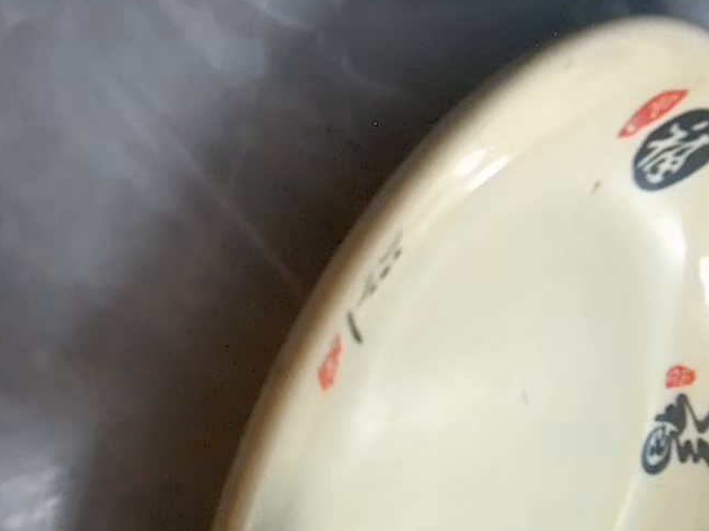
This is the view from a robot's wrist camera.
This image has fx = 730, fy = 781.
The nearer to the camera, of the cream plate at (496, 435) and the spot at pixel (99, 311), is the spot at pixel (99, 311).
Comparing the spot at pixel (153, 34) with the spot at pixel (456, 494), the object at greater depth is the spot at pixel (456, 494).
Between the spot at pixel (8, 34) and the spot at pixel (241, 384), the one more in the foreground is the spot at pixel (8, 34).
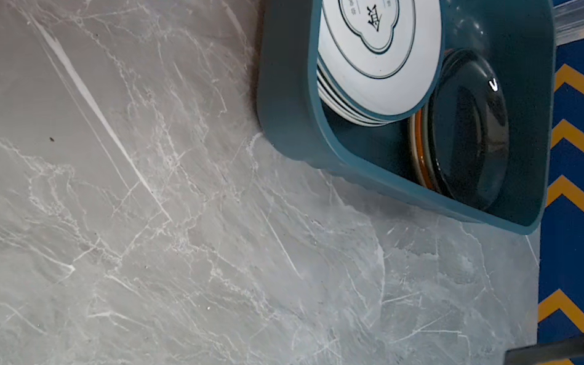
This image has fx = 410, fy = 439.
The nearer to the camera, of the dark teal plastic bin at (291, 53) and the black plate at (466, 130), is the dark teal plastic bin.
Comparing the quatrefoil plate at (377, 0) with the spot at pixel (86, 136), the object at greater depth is the quatrefoil plate at (377, 0).
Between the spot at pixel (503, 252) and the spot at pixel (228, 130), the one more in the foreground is the spot at pixel (228, 130).
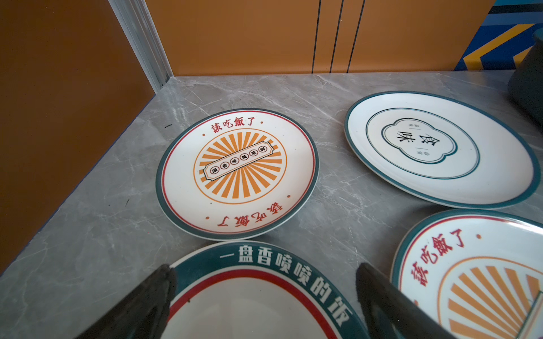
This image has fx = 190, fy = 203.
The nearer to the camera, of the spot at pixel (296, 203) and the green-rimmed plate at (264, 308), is the green-rimmed plate at (264, 308).
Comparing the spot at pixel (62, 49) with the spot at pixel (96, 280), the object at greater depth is the spot at pixel (62, 49).
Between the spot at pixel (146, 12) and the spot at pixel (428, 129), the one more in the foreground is the spot at pixel (428, 129).
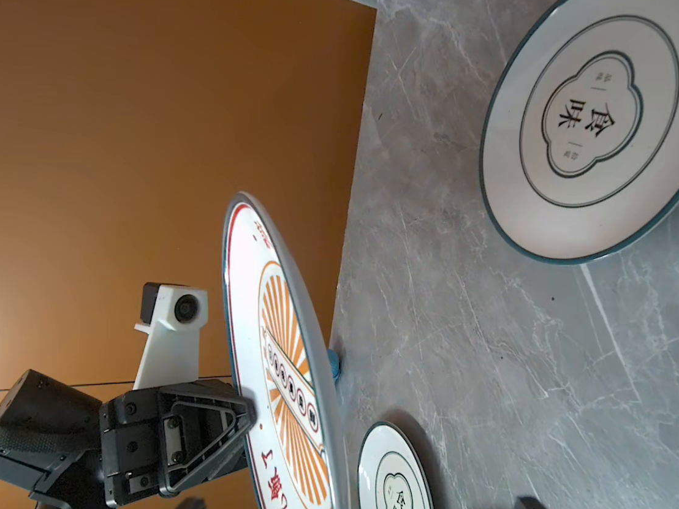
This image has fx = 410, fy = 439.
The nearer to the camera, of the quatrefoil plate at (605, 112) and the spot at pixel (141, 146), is the quatrefoil plate at (605, 112).
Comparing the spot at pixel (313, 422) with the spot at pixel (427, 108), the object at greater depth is the spot at pixel (427, 108).
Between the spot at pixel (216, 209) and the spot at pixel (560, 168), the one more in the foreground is the spot at pixel (560, 168).
